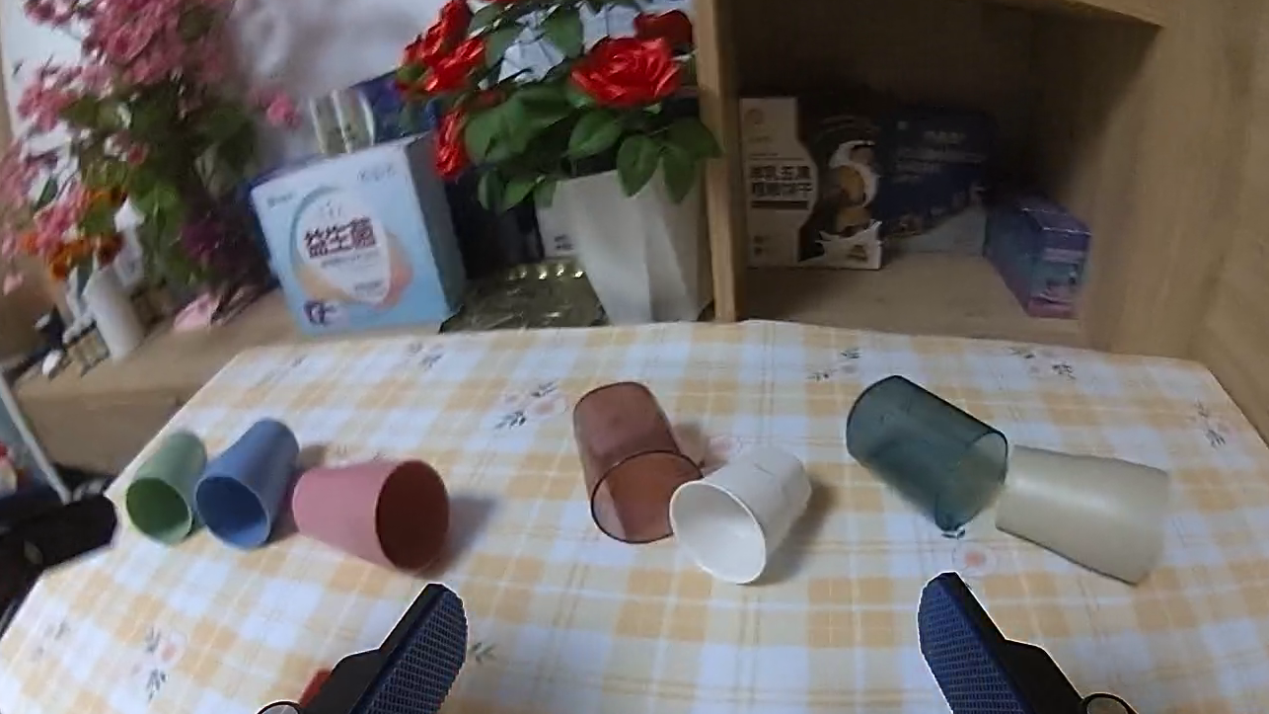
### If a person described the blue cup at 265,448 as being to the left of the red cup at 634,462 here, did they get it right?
Yes

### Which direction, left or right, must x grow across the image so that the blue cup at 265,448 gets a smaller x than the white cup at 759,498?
Right

